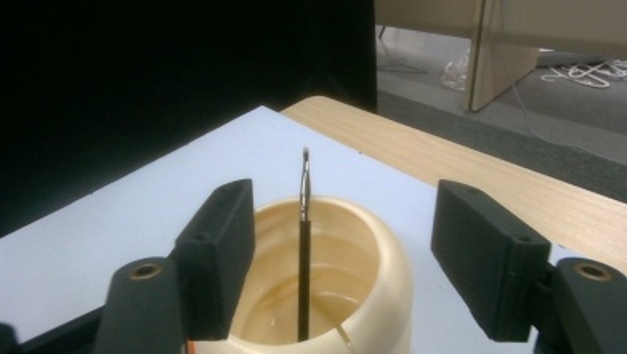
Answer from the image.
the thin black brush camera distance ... 18.1 cm
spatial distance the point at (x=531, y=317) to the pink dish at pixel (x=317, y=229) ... can't see any pink dish
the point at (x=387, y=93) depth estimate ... 197.7 cm
